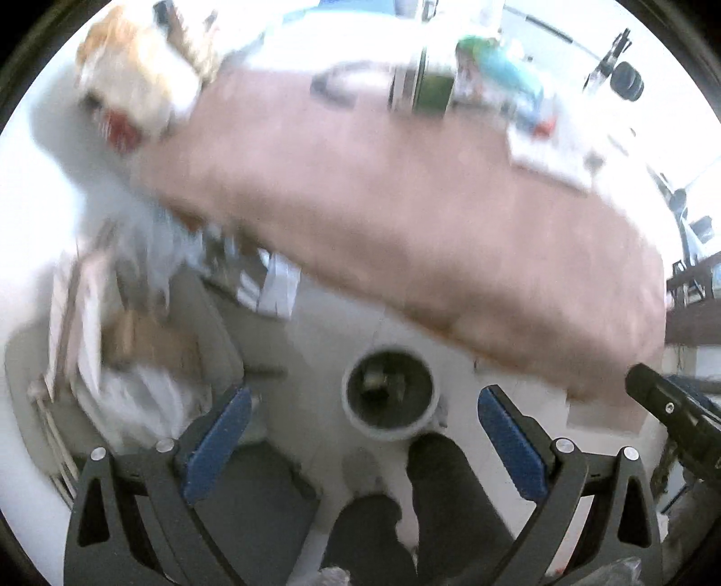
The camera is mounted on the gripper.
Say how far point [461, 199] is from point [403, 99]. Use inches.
That's roughly 7.1 inches.
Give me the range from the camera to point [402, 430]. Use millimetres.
Approximately 665 millimetres.
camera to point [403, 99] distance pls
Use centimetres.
Estimated at 29.8 centimetres.
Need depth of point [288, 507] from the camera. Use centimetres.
61.6 centimetres.
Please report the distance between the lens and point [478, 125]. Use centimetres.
About 31.5 centimetres.
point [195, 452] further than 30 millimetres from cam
yes
